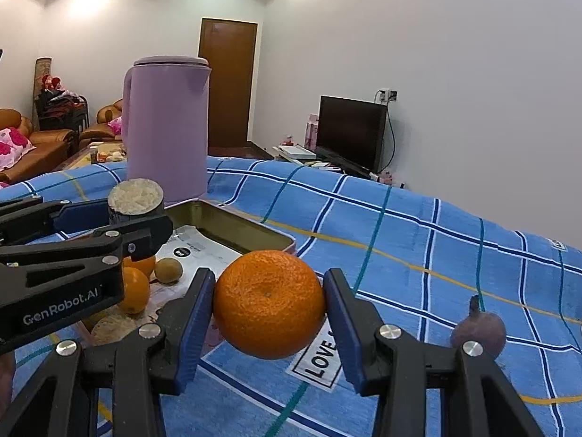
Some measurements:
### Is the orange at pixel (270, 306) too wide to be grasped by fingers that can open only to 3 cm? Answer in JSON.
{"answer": true}

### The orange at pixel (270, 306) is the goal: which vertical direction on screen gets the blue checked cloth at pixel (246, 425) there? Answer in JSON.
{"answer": "up"}

